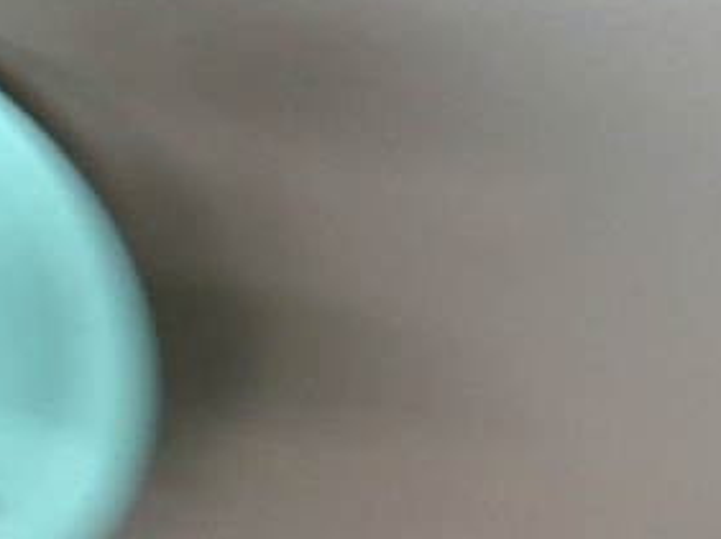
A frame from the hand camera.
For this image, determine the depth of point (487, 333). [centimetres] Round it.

about 30 centimetres

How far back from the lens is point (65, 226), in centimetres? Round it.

about 26 centimetres

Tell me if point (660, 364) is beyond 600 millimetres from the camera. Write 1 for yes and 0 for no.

0

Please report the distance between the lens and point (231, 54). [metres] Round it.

about 0.26 metres

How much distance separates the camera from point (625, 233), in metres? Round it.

about 0.29 metres

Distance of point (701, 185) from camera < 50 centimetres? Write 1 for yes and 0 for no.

1

